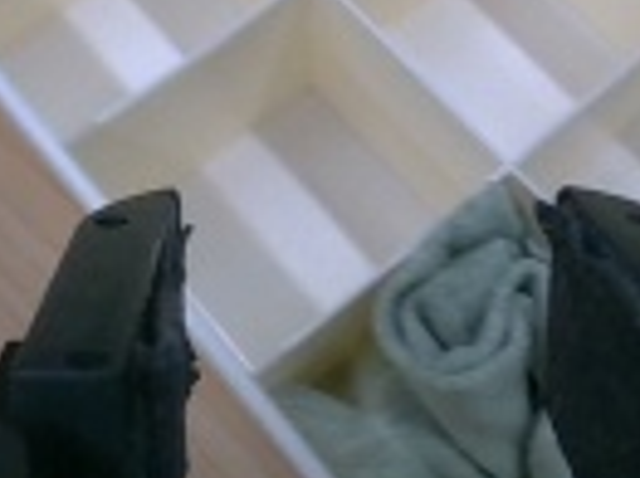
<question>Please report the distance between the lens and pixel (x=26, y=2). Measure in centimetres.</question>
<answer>roughly 25.1 centimeters</answer>
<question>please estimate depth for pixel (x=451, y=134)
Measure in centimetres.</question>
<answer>roughly 21.7 centimeters</answer>
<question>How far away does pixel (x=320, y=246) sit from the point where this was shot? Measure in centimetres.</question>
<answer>roughly 24.3 centimeters</answer>
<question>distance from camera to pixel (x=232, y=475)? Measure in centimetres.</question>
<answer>roughly 22.8 centimeters</answer>
